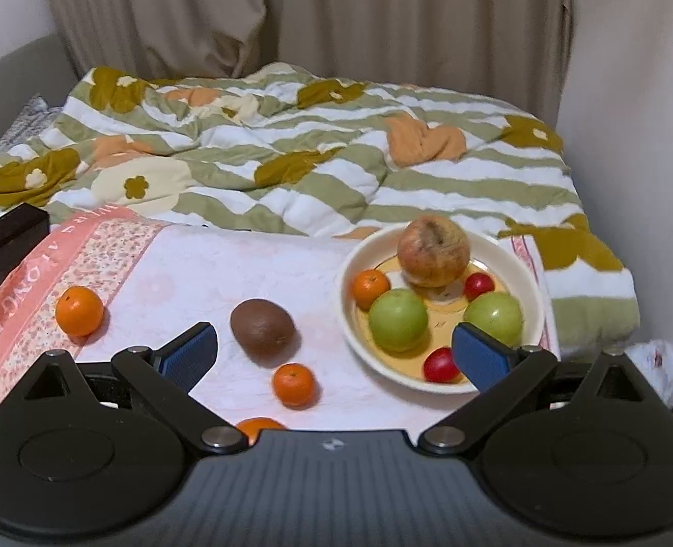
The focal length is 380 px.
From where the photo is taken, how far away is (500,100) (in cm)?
117.8

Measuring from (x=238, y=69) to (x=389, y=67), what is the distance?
1.934ft

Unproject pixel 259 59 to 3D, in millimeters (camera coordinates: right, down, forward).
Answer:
(-303, -830, 1298)

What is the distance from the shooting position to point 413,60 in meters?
1.236

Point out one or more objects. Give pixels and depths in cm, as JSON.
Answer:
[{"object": "kiwi", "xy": [262, 329], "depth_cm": 32.0}]

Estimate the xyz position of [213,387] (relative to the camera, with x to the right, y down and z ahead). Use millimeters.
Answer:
(-110, 104, 319)

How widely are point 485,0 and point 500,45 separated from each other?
187 mm

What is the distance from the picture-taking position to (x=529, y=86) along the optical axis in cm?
120.2

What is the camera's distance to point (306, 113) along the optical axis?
1.068 metres

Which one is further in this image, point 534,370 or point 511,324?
point 511,324

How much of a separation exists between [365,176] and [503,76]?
0.903 metres

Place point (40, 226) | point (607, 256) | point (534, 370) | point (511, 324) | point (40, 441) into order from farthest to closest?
point (40, 226)
point (607, 256)
point (511, 324)
point (534, 370)
point (40, 441)

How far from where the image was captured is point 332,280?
0.399 m

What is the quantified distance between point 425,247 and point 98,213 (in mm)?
492

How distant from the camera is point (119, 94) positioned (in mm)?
983

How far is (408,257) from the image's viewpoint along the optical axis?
0.349 meters

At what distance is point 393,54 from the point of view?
124.5cm

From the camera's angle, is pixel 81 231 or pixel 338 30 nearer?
pixel 81 231
